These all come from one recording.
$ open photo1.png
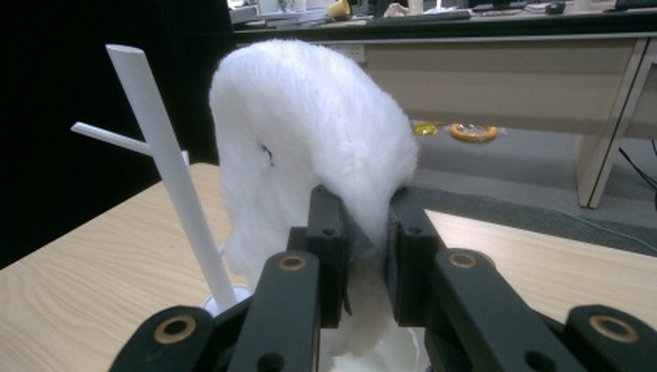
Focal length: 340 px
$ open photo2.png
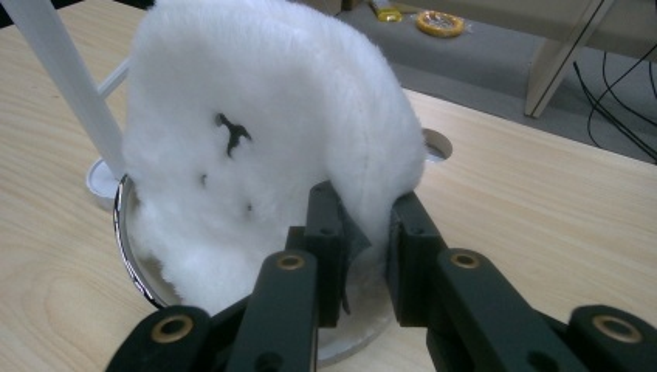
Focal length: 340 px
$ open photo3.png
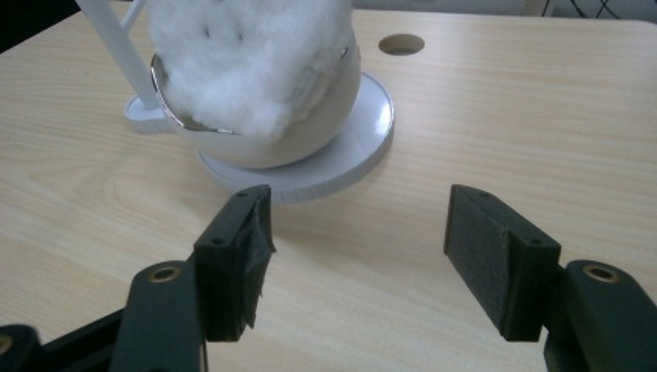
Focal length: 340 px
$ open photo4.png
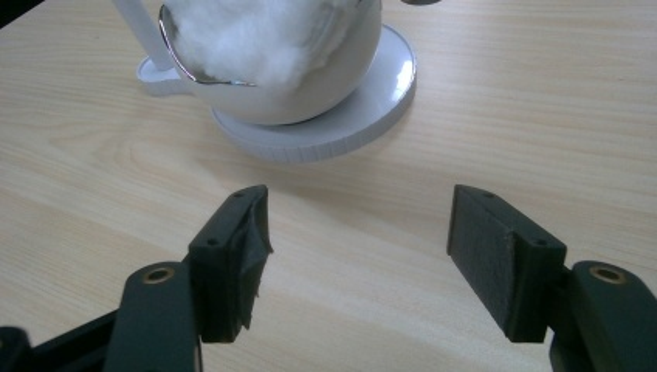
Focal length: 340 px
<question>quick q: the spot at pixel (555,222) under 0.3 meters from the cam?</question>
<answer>Yes</answer>
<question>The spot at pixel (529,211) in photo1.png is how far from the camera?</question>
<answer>1.43 meters</answer>
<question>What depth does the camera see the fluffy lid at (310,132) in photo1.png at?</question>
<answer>0.09 meters</answer>
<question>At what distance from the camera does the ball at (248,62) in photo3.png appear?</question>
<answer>0.17 meters</answer>
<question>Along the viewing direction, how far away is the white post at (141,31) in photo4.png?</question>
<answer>0.28 meters</answer>
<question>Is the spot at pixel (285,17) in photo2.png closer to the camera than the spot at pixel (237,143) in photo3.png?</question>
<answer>Yes</answer>
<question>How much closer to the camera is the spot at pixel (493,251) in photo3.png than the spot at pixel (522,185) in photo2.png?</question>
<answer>0.22 meters</answer>
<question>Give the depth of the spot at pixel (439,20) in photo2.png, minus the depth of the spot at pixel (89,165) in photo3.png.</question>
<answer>1.64 meters</answer>
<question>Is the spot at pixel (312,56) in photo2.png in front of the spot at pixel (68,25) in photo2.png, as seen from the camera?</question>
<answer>Yes</answer>
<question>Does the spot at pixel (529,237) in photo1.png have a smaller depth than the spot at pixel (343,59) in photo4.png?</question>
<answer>No</answer>
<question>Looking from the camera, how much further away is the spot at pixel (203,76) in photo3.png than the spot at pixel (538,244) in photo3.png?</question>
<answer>0.13 meters</answer>
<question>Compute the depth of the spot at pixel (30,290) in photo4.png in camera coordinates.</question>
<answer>0.21 meters</answer>
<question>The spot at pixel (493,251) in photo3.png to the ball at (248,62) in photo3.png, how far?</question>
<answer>0.15 meters</answer>
